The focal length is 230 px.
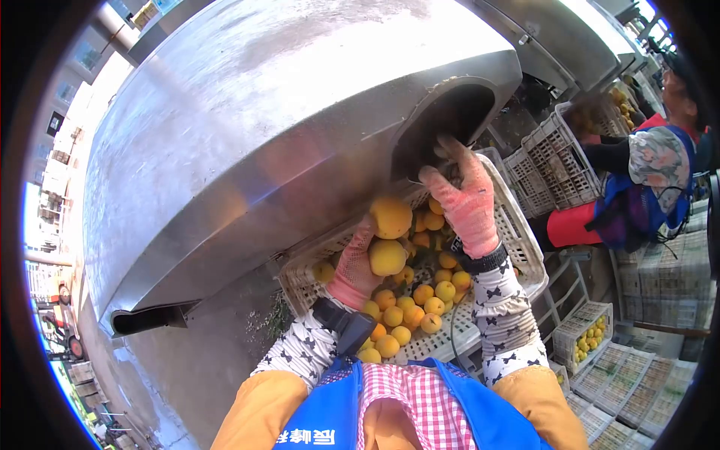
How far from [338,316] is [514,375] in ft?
0.85

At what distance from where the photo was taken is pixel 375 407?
18.2 cm

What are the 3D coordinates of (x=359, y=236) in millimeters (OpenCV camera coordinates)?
(-23, 11, 319)

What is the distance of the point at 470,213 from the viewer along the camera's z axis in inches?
10.15

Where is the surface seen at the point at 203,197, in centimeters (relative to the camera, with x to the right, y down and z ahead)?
(-16.0, -2.9, 16.9)

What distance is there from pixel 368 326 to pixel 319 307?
0.08 metres

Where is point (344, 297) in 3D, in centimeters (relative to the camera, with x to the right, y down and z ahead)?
(-4.7, 10.0, 32.6)

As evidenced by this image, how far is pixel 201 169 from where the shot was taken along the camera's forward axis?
0.17 meters

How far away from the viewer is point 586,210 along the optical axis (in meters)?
0.56

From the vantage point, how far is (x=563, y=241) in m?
0.70

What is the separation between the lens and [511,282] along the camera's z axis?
10.83 inches

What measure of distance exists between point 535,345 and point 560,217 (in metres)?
0.72

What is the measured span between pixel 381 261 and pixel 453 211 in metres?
0.13

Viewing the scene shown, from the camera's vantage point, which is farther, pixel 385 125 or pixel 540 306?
pixel 540 306

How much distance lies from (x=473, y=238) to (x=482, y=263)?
0.04 m

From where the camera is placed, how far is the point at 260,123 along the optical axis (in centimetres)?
17.1

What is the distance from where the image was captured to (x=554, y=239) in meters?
0.74

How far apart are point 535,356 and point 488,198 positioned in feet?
0.75

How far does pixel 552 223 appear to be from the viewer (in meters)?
0.75
